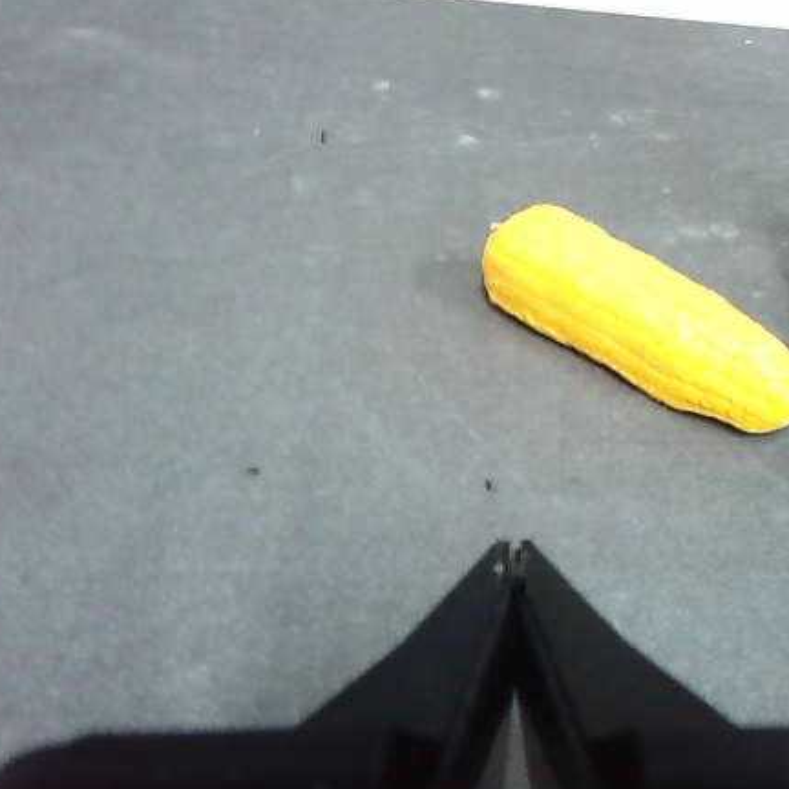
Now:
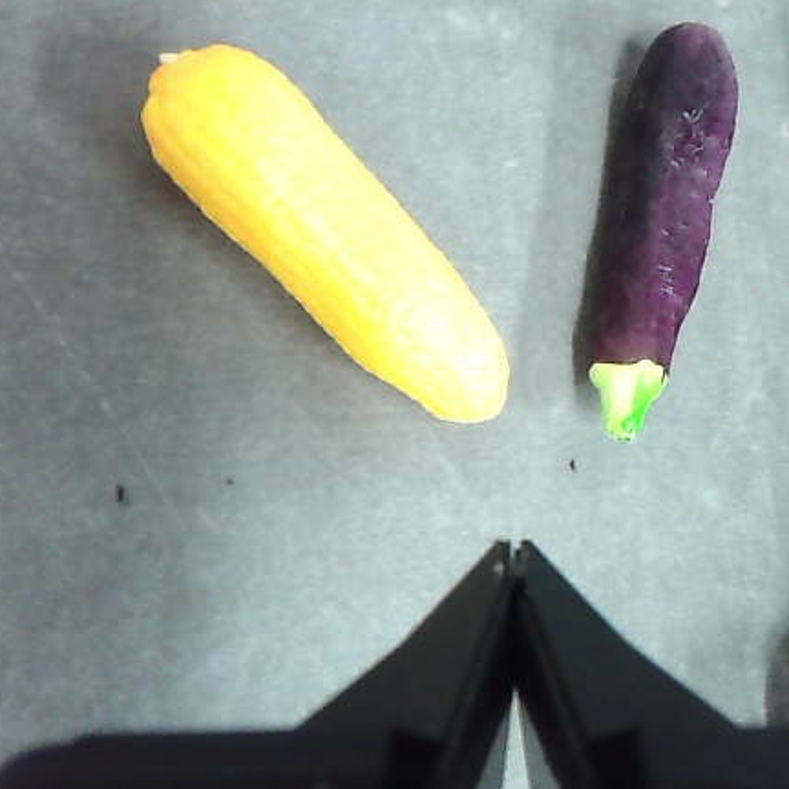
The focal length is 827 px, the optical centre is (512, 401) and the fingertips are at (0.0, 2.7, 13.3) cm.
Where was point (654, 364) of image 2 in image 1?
out of view
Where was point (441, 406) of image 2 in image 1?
[748, 398]
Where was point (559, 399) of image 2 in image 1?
out of view
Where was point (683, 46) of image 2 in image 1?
out of view
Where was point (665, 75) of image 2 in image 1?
out of view
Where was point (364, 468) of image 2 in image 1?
[690, 475]
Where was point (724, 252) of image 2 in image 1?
out of view
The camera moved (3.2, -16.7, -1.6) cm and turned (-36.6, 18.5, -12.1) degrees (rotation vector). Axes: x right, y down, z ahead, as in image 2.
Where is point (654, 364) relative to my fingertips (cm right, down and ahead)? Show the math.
Same point in image 1: out of view, so can't triangulate
Depth ≈ 28.6 cm
Right of the camera = (x - centre x) · depth / focal length = (654 - 512) · 28.6 / 827 = 4.9 cm
Down from the camera = (y - centre y) · depth / focal length = (364 - 401) · 28.6 / 827 = -1.3 cm
Offset = (right, down, depth) - fingertips = (4.9, -1.3, 28.6) - (0.0, 2.7, 13.3) = (4.9, -4.0, 15.3) cm
Between the fingers? no
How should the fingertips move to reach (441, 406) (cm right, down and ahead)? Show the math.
Same point in image 1: (748, 398)
Lens distortion: small
Without the rotation = (748, 398) rotated by (36.6, -18.5, 12.1) degrees = (548, -169)
Disparity in y = -169 - 406 = -575 px
Pixels from centre = -169 - 401 = -570 px
Depth = (focal length · move down - pixels from centre · move ahead) / disparity = (827 · (-16.7) - (-570) · (-1.6)) / (-575) = (-13810.9 - 912) / (-575) = -14722.9 / (-575) = 25.6 cm
Right of the camera = (x - centre x) · depth / focal length = (441 - 512) · 25.6 / 827 = -2.2 cm
Down from the camera = (y - centre y) · depth / focal length = (406 - 401) · 25.6 / 827 = 0.2 cm
Offset = (right, down, depth) - fingertips = (-2.2, 0.2, 25.6) - (0.0, 2.7, 13.3) = (-2.2, -2.5, 12.3) cm
Between the fingers? no
